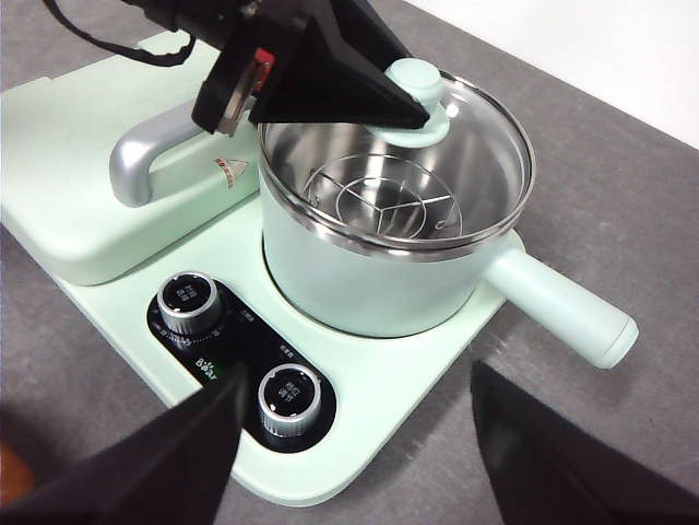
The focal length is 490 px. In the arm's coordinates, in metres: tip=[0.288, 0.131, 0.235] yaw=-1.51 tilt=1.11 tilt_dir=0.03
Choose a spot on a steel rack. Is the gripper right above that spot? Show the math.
Steel rack: at (383, 202)
Spot straight below the gripper: below the image
Offset right in the image ≈ 0.025 m
Offset up in the image ≈ 0.198 m
Image right, in the arm's axes = (cos(yaw), sin(yaw)) = (cos(-1.51), sin(-1.51)) = (0.061, -0.998)
Image up, in the arm's axes = (-sin(yaw), cos(yaw)) = (0.998, 0.061)
Move = offset right × image right + offset up × image up = 0.025 × (0.061, -0.998) + 0.198 × (0.998, 0.061) = (0.199, -0.013) m
New position = tip + move = (0.288, 0.131) + (0.199, -0.013) = (0.487, 0.118) m
Length of the move = √(0.199² + (-0.013)²) = 0.199 m
Lined up (within 0.02 m)? 0.199 ≥ 0.02, so no
